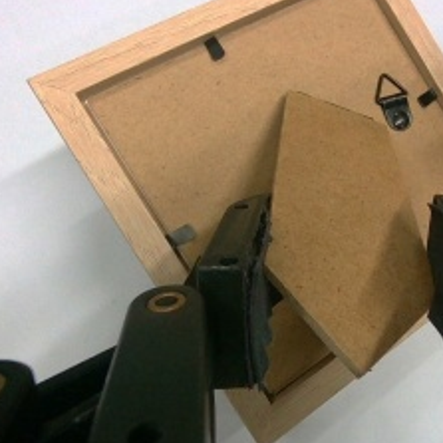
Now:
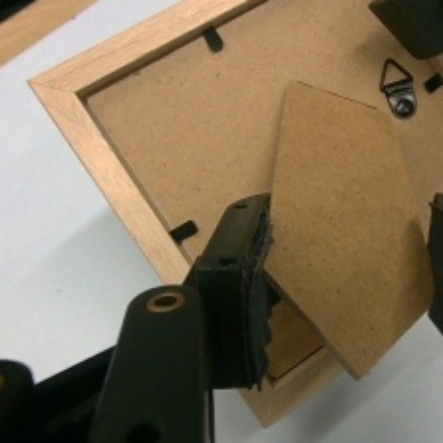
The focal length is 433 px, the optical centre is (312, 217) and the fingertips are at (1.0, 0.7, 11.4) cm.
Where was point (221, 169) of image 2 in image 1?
[220, 174]
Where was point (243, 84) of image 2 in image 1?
[243, 92]
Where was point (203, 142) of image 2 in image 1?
[202, 146]
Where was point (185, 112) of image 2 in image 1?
[185, 117]
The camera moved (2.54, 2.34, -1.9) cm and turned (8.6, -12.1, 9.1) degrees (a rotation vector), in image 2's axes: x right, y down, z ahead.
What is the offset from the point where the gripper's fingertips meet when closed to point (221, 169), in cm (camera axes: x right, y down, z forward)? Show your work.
Same point in image 1: (220, 174)
Lens distortion: small
Without the rotation = (220, 174) rotated by (-8.6, 12.1, -9.1) degrees = (312, 247)
Shift in x = 312 - 221 = 91 px
Pixels from centre = 312 - 312 = 0 px
Depth = (focal length * move right - pixels from centre * move ahead) / shift = (433 * 2.54 - 0 * (-1.9)) / 91 = (1099.82 - 0) / 91 = 1099.82 / 91 = 12.1 cm
Right of the camera = (x - centre x) * depth / focal length = (221 - 312) * 12.1 / 433 = -2.5 cm
Down from the camera = (y - centre y) * depth / focal length = (169 - 217) * 12.1 / 433 = -1.3 cm
Offset = (right, down, depth) - fingertips = (-2.5, -1.3, 12.1) - (1.0, 0.7, 11.4) = (-3.5, -2.0, 0.7) cm
Is that point where the fingertips would close? maybe
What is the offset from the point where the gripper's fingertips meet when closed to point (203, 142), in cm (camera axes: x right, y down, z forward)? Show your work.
Same point in image 1: (202, 146)
Lens distortion: small
Without the rotation = (202, 146) rotated by (-8.6, 12.1, -9.1) degrees = (292, 223)
Shift in x = 292 - 203 = 89 px
Pixels from centre = 292 - 312 = -20 px
Depth = (focal length * move right - pixels from centre * move ahead) / shift = (433 * 2.54 - (-20) * (-1.9)) / 89 = (1099.82 - 38) / 89 = 1061.82 / 89 = 11.9 cm
Right of the camera = (x - centre x) * depth / focal length = (203 - 312) * 11.9 / 433 = -3.0 cm
Down from the camera = (y - centre y) * depth / focal length = (142 - 217) * 11.9 / 433 = -2.1 cm
Offset = (right, down, depth) - fingertips = (-3.0, -2.1, 11.9) - (1.0, 0.7, 11.4) = (-4.0, -2.8, 0.5) cm
Is that point where the fingertips would close? no
